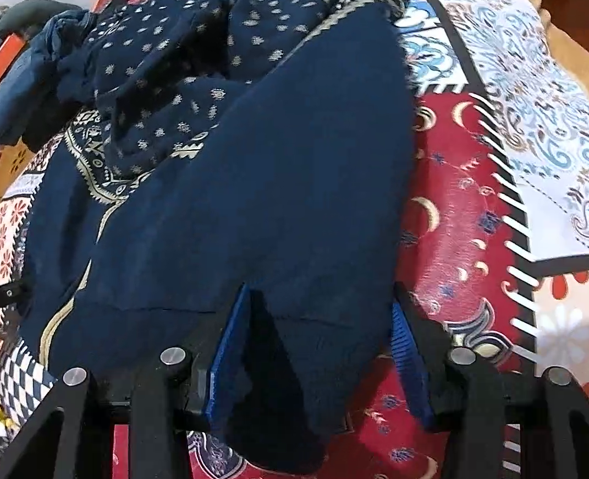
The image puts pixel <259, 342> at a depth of 0.112m.
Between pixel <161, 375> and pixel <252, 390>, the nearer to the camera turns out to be pixel <161, 375>.
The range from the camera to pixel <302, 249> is 0.119m.
